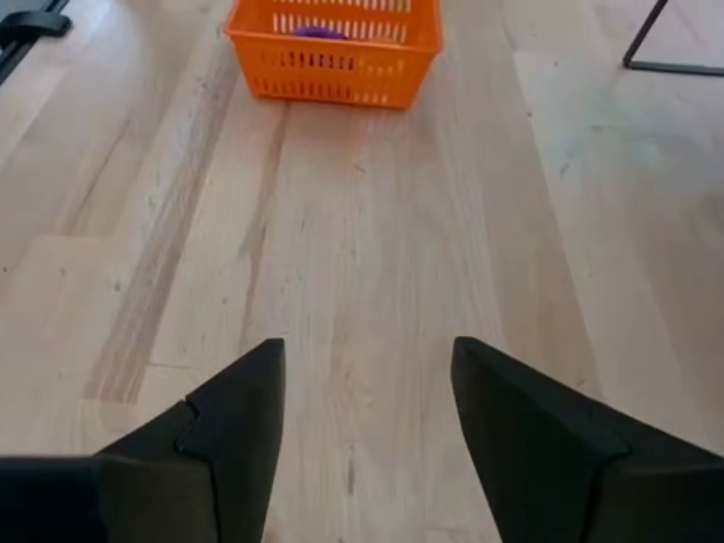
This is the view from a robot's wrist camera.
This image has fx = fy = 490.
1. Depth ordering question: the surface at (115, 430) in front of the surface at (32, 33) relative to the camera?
Yes.
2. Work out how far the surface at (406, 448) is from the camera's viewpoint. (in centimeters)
23.2 cm.
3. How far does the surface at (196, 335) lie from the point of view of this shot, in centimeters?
25.4 cm.
